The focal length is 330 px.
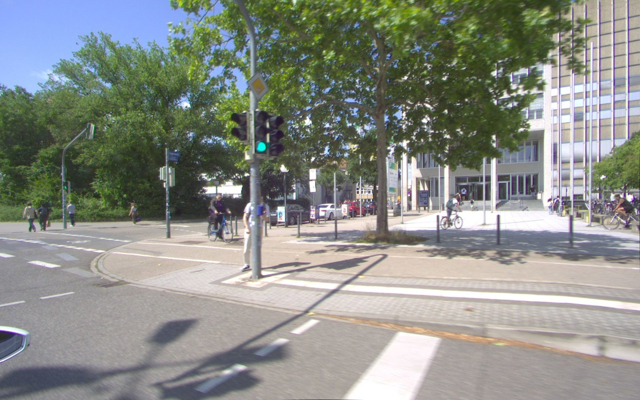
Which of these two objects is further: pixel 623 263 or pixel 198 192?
pixel 198 192

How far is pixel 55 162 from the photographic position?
98.8ft

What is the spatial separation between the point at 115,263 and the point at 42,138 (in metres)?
32.8

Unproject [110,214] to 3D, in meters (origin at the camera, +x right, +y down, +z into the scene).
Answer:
(-18.17, 0.73, 28.28)

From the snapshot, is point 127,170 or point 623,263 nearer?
point 623,263

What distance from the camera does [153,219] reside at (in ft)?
98.2

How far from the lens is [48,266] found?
8191 millimetres

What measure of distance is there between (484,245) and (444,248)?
4.82 feet

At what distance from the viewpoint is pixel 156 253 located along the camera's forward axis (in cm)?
1015

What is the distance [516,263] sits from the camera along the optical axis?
21.1ft

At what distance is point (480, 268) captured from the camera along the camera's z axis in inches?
245

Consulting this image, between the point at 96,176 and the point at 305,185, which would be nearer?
the point at 96,176

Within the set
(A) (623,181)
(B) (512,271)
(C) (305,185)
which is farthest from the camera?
(C) (305,185)

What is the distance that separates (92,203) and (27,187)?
24.0ft

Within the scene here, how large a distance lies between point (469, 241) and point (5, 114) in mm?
39783

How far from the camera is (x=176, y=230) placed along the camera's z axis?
1907cm

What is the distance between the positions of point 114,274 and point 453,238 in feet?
34.2

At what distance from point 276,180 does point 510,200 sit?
31.4 m

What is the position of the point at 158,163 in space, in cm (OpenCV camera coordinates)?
(-1574, -398, 3171)

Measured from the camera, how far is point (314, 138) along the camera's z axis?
14.6 meters

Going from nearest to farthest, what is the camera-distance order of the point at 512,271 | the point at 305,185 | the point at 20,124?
the point at 512,271
the point at 20,124
the point at 305,185

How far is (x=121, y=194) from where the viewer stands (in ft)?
96.1

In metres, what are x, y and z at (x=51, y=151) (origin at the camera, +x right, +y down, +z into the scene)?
(-24.62, -4.81, 29.97)
